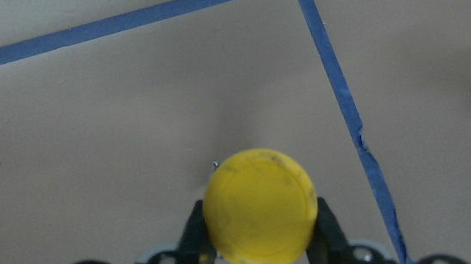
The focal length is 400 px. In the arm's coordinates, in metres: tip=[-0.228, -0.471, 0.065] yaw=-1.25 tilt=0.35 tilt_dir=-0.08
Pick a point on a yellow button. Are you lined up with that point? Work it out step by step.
Yellow button: at (259, 200)
Going straight down, the gripper lands at: (258, 226)
Error right in the picture ≈ -0.006 m
Error up in the picture ≈ 0.011 m
Picture right, in the arm's axes = (cos(yaw), sin(yaw)) = (cos(-1.25), sin(-1.25)) = (0.315, -0.949)
Picture up, in the arm's axes = (-sin(yaw), cos(yaw)) = (0.949, 0.315)
Move = error right × picture right + error up × picture up = -0.006 × (0.315, -0.949) + 0.011 × (0.949, 0.315) = (0.009, 0.009) m
New position = tip + move = (-0.228, -0.471) + (0.009, 0.009) = (-0.219, -0.462) m
Length of the move = √(0.009² + 0.009²) = 0.013 m
Lined up (within 0.02 m)? 0.013 < 0.02, so yes
